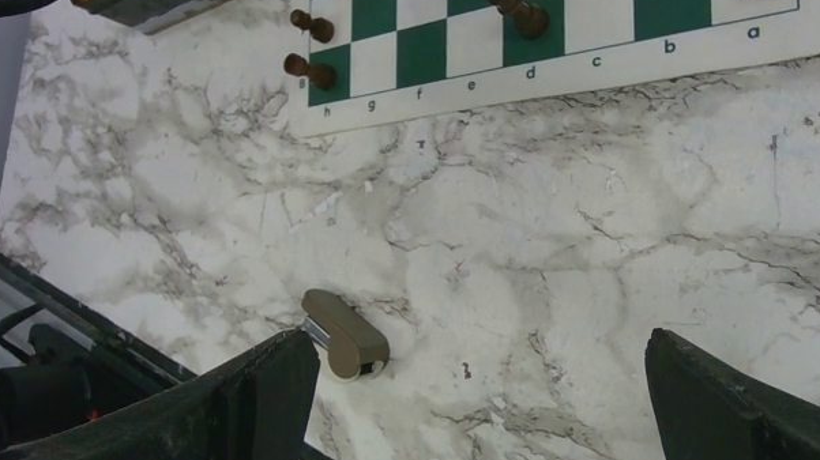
(1) By how much, and which way, is the board @ (425, 52) off to the side of the gripper, in cm? Number only. Use signs: + is right.
Solution: -3.8
(2) is the small dark brown pawn @ (320, 72) more right than the gripper fingers
Solution: no
(3) What advance is still needed to bring the fingertips level with the board @ (425, 52), in cm? Number only.
Solution: 24.5
(4) Given the gripper's current pointing direction, how far ahead of the fingertips is the small dark brown pawn @ (320, 72), in cm? Number only.
Solution: 25.8
